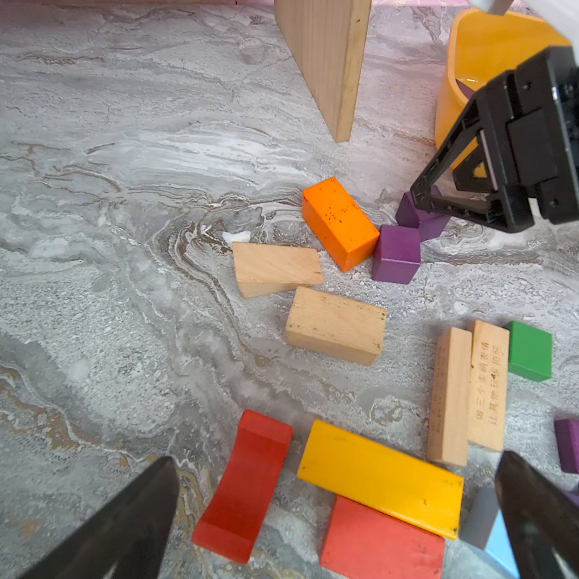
<question>Could you check if the storage bin near column 475, row 49 is to the left or right of the yellow block near column 379, row 478 in this image?</question>
<answer>right</answer>
<question>in the photo, does the yellow block near column 379, row 478 have to go down or up to get to the orange block near column 340, row 223?</question>
<answer>up</answer>
<question>For the storage bin near column 475, row 49, the stationary target, which direction must the orange block near column 340, row 223 be moved horizontally in the image?</question>
<answer>right</answer>
<question>The yellow block near column 379, row 478 remains still. In the picture, must the purple brick near column 432, row 225 travel down or up to get to it?</question>
<answer>down</answer>
<question>From the camera's view, does the orange block near column 340, row 223 sit to the right or to the left of the purple brick near column 432, row 225?</question>
<answer>left</answer>
